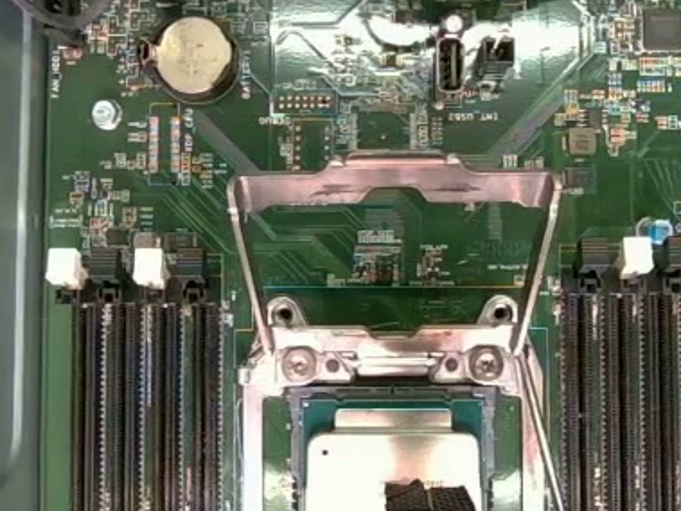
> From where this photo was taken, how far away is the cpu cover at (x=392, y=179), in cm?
17.7 centimetres
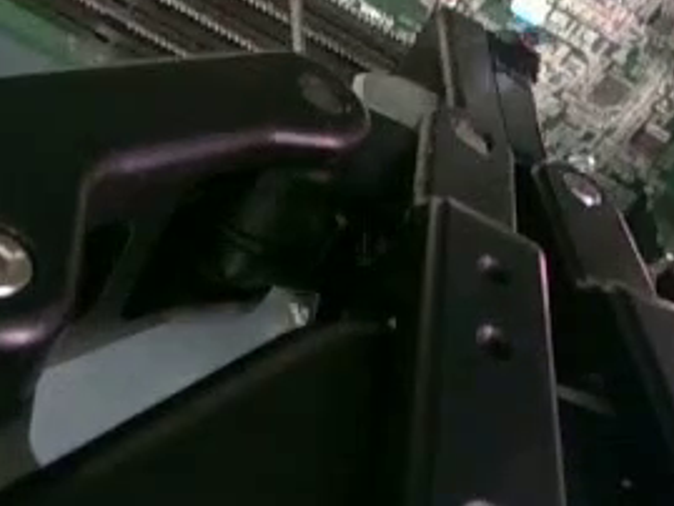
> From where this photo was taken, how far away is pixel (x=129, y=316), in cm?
10.1 centimetres
